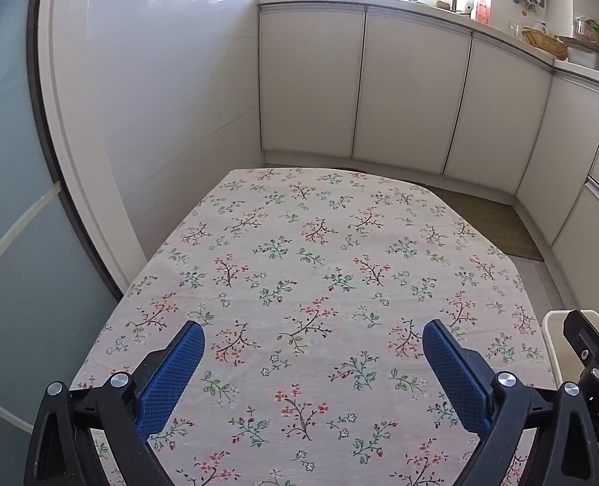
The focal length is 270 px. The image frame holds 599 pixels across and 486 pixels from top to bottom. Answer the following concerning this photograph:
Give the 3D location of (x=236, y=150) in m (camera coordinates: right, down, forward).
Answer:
(-0.229, -0.332, 0.908)

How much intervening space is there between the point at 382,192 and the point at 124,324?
0.497m

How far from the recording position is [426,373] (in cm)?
24.8

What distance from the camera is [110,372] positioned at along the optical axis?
235mm

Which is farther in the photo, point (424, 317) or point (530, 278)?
point (530, 278)

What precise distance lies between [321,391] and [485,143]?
111.3 cm

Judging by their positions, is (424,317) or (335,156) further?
(335,156)

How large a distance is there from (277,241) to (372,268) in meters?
0.147

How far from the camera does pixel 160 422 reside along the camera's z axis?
6.5 centimetres

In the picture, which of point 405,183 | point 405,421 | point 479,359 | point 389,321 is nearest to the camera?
point 479,359

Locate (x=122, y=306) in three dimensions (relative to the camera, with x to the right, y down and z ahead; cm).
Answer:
(-24.5, 8.5, 30.6)

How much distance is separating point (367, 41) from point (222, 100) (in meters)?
0.550

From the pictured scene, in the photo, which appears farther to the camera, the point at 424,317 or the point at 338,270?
the point at 338,270

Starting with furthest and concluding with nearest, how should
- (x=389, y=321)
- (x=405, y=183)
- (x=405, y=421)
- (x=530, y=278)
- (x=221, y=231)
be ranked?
(x=530, y=278), (x=405, y=183), (x=221, y=231), (x=389, y=321), (x=405, y=421)

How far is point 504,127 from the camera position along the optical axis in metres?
0.780

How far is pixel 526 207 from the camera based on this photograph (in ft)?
2.799

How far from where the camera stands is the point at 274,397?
23.7 cm

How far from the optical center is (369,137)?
3.268 feet

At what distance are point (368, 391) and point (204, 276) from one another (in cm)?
25.5

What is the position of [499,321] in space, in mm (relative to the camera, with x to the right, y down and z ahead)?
(278, 108, 288)

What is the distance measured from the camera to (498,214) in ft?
3.118

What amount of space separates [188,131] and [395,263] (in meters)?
0.588

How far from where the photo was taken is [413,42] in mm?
697
